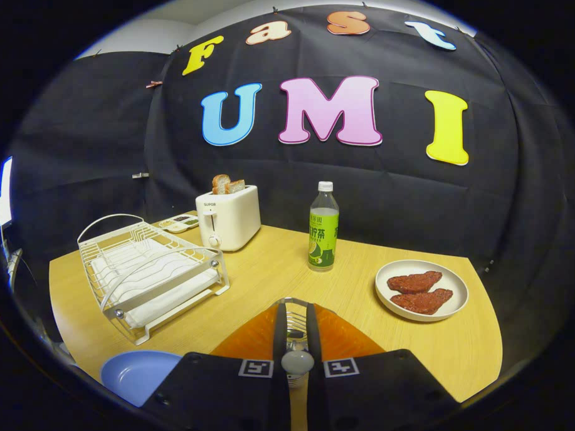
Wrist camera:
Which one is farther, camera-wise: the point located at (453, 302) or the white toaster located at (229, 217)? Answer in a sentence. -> Of the point located at (453, 302) and the white toaster located at (229, 217), the one with the larger depth is the white toaster.
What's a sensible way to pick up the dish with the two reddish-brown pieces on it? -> Keep it level, gripping the rim
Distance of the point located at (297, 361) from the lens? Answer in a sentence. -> The camera is separated from the point located at (297, 361) by 6.5 cm.
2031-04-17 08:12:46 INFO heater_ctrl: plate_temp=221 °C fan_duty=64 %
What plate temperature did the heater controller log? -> The logged plate temperature was 221 °C.
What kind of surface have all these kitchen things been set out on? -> They are on a light wood-coloured tabletop.
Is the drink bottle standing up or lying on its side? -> The bottle is standing upright.
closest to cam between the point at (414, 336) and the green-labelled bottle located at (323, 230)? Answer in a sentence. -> In the depth comparison of the point at (414, 336) and the green-labelled bottle located at (323, 230), the closer one is the point at (414, 336).
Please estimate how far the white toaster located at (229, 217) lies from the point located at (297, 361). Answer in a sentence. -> A straight line from the white toaster located at (229, 217) to the point located at (297, 361) would be 44.1 cm long.
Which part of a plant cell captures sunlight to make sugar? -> The chloroplast
